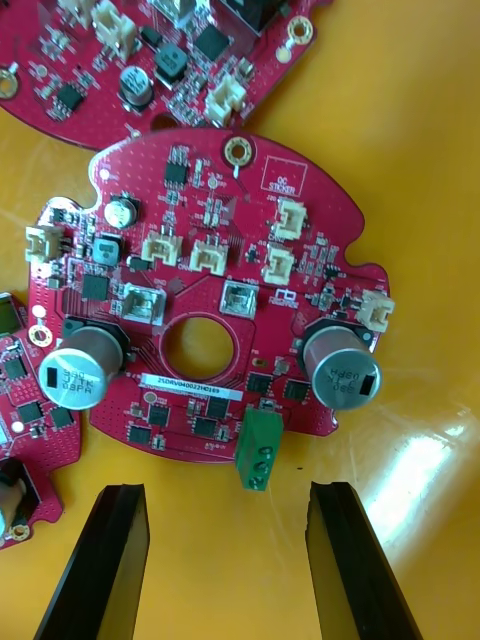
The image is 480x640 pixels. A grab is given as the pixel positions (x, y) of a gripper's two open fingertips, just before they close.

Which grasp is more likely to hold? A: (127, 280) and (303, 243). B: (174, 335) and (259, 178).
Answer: B

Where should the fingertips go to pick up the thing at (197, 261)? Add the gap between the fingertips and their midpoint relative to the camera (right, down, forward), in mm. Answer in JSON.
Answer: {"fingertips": [[184, 329], [243, 177]], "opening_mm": 40, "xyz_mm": [-4, -13, 95]}

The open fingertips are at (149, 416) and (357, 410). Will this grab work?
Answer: No

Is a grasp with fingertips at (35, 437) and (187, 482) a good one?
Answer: No

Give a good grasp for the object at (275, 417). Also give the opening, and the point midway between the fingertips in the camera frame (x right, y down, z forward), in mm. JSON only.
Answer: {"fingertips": [[202, 427], [309, 450]], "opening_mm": 31, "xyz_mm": [7, 36, 111]}

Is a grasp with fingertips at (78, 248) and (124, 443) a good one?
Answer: Yes

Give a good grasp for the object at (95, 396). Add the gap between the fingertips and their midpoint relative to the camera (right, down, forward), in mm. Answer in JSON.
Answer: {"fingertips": [[25, 311], [152, 396]], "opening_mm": 39, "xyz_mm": [-36, 12, 101]}

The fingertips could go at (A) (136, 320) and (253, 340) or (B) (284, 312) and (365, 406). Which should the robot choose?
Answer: B

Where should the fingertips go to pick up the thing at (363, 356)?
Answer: [[270, 334], [404, 364]]

